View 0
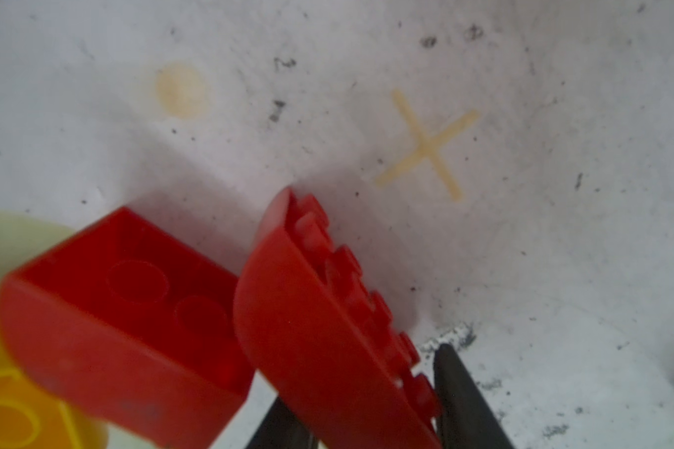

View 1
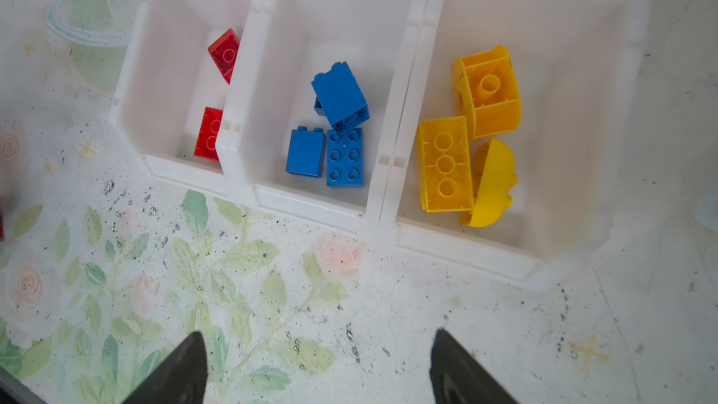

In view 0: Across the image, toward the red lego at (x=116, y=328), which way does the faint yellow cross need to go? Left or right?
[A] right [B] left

[B]

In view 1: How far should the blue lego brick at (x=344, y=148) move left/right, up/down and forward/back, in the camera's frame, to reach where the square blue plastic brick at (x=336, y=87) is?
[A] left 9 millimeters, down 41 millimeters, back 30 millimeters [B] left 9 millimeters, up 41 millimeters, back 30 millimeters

[B]

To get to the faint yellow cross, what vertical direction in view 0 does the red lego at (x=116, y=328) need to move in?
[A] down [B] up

[B]

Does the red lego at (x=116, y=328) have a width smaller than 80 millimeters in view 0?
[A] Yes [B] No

[A]

